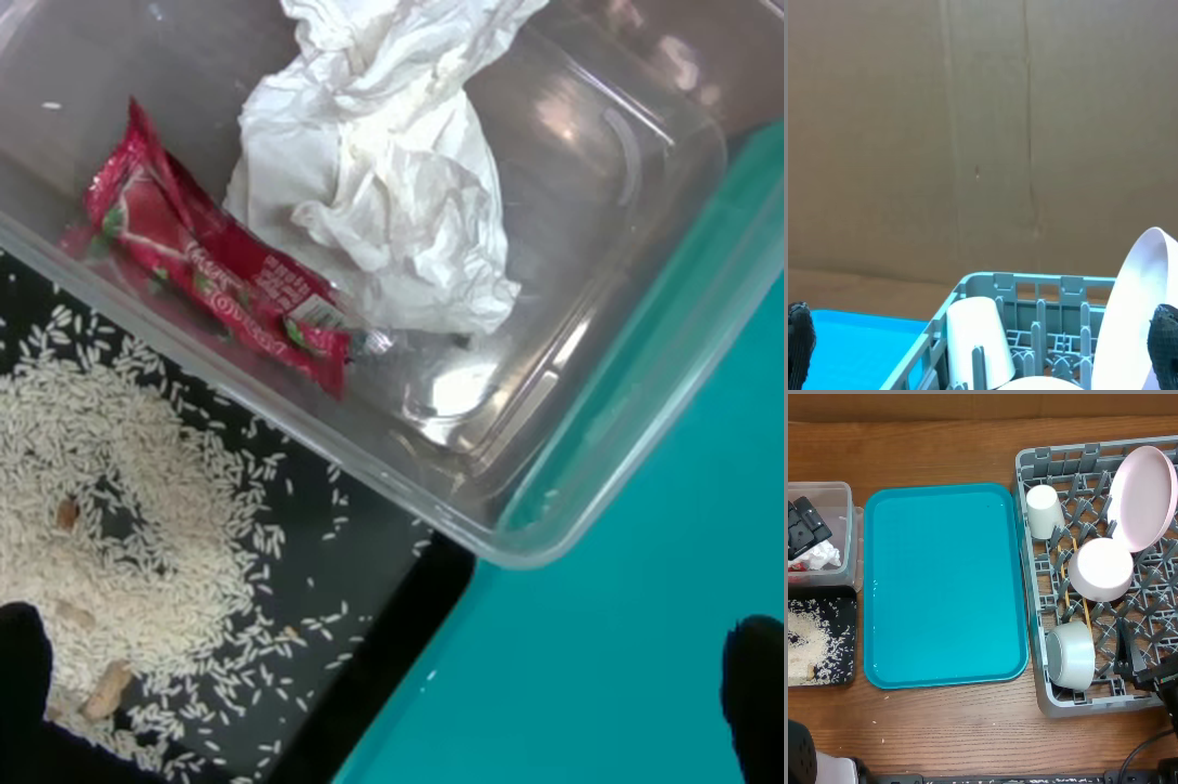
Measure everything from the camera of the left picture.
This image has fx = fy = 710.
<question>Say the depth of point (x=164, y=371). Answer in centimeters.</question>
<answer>Looks like 28.8 cm.</answer>
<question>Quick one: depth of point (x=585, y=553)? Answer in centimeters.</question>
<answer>30.5 cm.</answer>
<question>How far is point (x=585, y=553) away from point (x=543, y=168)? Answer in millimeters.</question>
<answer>Looks like 163 mm.</answer>
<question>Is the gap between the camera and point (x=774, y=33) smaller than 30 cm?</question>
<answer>Yes.</answer>
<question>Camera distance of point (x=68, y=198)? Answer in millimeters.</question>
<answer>Around 273 mm.</answer>
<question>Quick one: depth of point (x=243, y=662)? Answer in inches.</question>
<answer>It's 11.8 in away.</answer>
